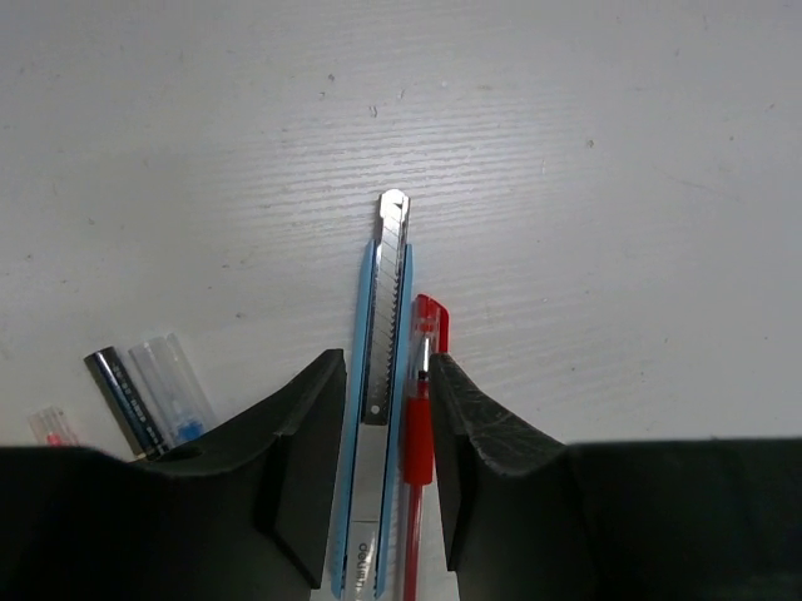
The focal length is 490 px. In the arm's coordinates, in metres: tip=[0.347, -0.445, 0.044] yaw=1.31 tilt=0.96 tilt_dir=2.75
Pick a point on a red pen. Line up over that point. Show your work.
Red pen: pixel (430, 334)
Going straight down, the gripper lands at: (375, 357)
Gap right in the picture ≈ 0.019 m
Gap up in the picture ≈ 0.007 m
Picture right, in the arm's axes = (cos(yaw), sin(yaw)) = (cos(1.31), sin(1.31)) = (0.258, 0.966)
Picture up, in the arm's axes = (-sin(yaw), cos(yaw)) = (-0.966, 0.258)
Move = gap right × picture right + gap up × picture up = 0.019 × (0.258, 0.966) + 0.007 × (-0.966, 0.258) = (-0.002, 0.020) m
Goal = tip + move = (0.347, -0.445) + (-0.002, 0.020) = (0.345, -0.425) m
Length of the move = √((-0.002)² + 0.020²) = 0.02010 m
Lined up already (within 0.02 m)? 0.02010 ≥ 0.02, so no
